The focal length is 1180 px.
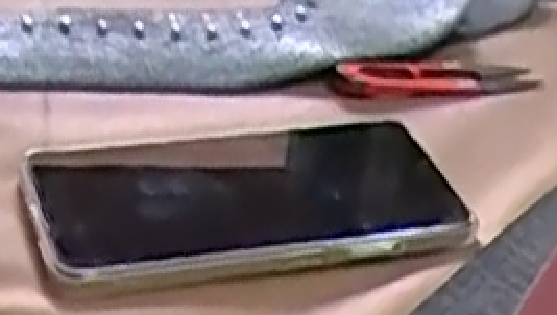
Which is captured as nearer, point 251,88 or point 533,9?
point 251,88

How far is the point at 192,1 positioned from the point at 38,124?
13.2 cm

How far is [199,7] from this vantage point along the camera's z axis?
588 millimetres

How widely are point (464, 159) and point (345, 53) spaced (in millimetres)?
89

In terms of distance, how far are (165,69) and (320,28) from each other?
8.7 cm

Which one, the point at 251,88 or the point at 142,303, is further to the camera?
the point at 251,88

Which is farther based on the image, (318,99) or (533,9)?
(533,9)

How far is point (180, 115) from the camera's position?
0.51m

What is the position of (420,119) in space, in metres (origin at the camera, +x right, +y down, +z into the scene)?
(0.063, -0.017, 0.531)

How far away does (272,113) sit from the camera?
1.713 feet

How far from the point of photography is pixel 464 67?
57.4cm

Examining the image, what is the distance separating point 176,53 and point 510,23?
0.609 ft

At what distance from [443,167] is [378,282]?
0.08 meters

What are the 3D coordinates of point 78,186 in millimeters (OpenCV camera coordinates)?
(-75, 11, 440)

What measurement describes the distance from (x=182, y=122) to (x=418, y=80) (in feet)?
0.40

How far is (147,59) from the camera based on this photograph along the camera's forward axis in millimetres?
544

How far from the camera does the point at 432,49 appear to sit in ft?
1.91

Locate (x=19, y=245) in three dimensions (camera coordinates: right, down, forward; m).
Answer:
(-0.095, 0.032, 0.429)

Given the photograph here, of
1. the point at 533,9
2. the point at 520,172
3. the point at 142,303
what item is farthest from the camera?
the point at 533,9

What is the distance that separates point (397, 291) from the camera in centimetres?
43.3

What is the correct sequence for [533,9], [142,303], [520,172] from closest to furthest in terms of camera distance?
[142,303] < [520,172] < [533,9]

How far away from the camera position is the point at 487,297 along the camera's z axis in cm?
43.6

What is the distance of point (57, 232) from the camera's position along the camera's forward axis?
43.2 centimetres
